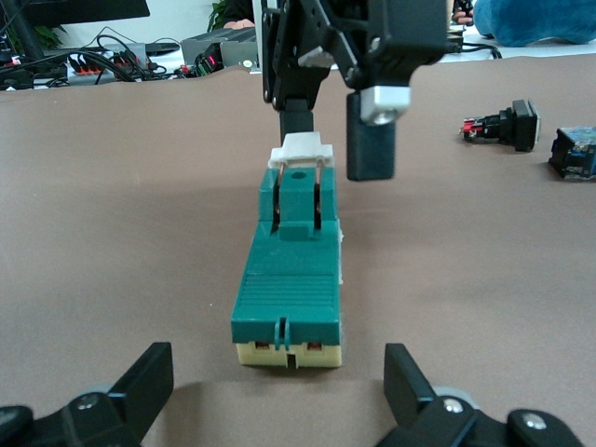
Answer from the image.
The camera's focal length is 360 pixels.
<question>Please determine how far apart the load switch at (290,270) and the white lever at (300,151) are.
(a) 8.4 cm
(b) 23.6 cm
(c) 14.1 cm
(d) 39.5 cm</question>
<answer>a</answer>
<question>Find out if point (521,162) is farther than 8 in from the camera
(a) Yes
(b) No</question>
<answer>a</answer>
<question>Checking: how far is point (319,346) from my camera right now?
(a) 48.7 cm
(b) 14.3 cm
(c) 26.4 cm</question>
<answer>b</answer>
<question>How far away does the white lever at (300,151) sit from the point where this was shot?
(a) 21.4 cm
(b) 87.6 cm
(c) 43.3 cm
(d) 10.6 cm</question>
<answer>a</answer>
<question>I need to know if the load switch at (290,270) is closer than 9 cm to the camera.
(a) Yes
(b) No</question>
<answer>b</answer>
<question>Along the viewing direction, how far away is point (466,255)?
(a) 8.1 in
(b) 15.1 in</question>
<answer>a</answer>
